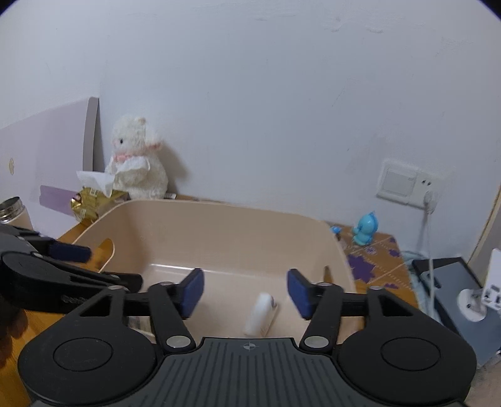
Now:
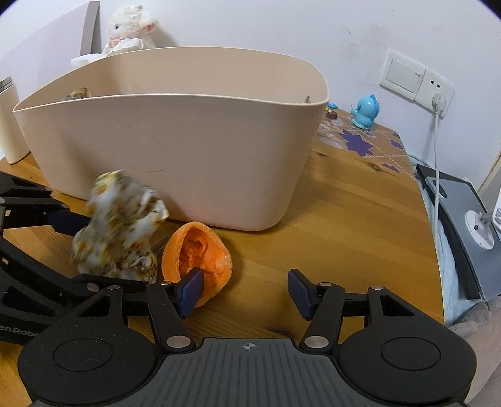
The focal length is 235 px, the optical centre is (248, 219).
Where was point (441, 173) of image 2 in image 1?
[434, 260]
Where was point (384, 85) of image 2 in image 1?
[380, 195]
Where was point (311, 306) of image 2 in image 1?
on the gripper
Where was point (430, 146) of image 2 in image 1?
[423, 239]
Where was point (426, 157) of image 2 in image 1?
[420, 248]
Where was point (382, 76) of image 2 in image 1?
[378, 187]
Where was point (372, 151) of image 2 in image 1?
[374, 273]
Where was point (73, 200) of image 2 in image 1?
hidden
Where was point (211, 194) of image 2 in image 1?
hidden
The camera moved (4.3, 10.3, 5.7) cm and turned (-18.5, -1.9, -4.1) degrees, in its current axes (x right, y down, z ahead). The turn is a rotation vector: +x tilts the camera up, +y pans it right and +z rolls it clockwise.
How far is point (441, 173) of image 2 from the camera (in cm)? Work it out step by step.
Match in image 1: (434, 260)
Lens distortion: too large to triangulate
Depth ≈ 40.1 cm
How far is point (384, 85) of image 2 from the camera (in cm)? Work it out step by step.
Match in image 1: (380, 195)
Lens distortion: too large to triangulate
Depth ≈ 37.1 cm
